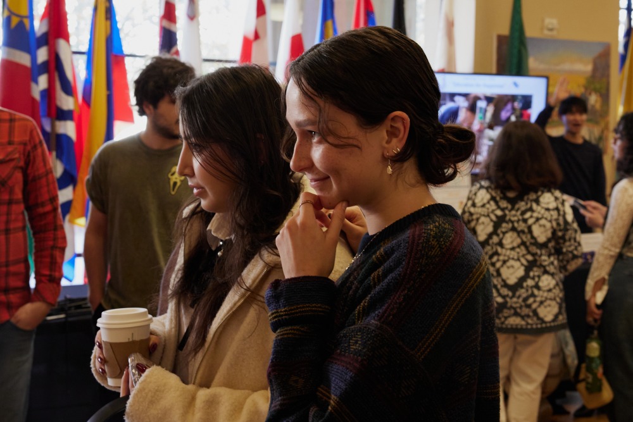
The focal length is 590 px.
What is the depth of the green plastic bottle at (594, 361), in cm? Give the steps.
Endpoints: (594, 330), (595, 393)
Real size: about 35.4 cm
Size in the image = sqrt((595 - 594)^2 + (393 - 330)^2) = 63 px
Distance from the camera = focal length * real size / size in the image = 590 * 35.4 / 63 = 331.5 cm
